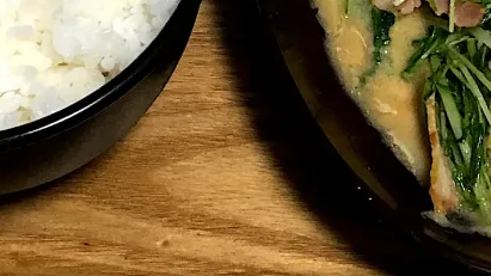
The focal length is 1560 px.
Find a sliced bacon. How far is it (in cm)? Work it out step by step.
Position in the image: (439, 165)
Edges: (430, 96), (446, 213)
Apparent size = sqrt((446 - 430)**2 + (213 - 96)**2) = 118 px
Physical size ~ 3.4 cm
Depth = focal length * physical size / apparent size = 1560 * 3.4 / 118 = 44.9 cm
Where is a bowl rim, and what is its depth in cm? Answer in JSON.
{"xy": [269, 34], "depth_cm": 45.5}
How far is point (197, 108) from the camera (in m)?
0.478
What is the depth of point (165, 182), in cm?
46.5
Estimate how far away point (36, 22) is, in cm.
44.7
